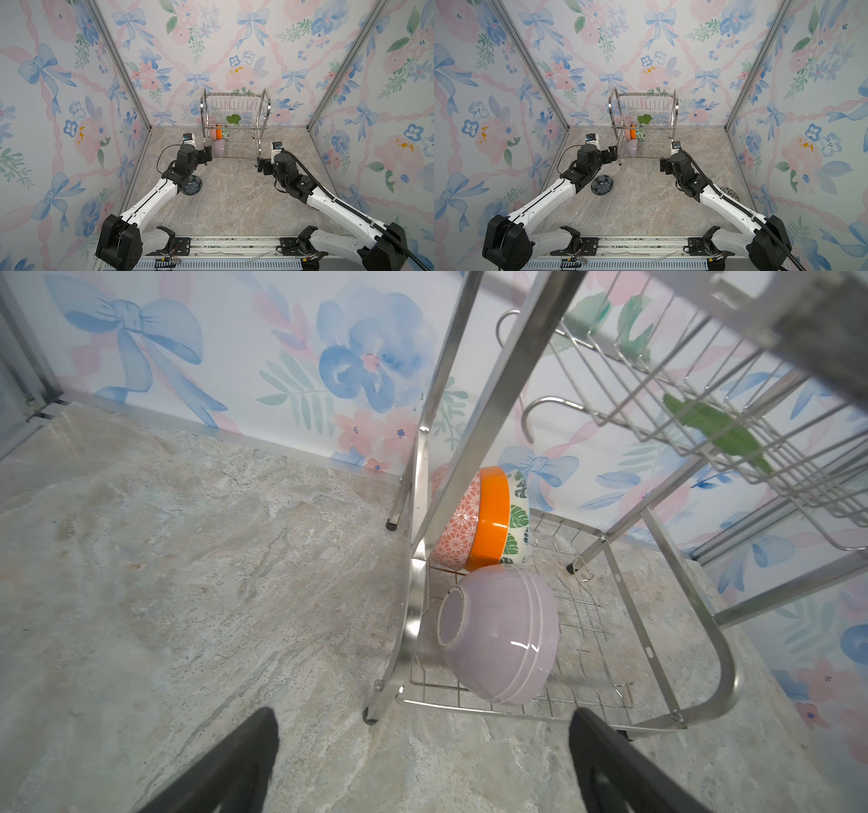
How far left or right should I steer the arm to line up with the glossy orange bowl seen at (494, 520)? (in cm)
6.7 right
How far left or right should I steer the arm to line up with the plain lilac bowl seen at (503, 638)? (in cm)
5.8 right
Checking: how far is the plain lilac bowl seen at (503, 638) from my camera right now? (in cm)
22.5
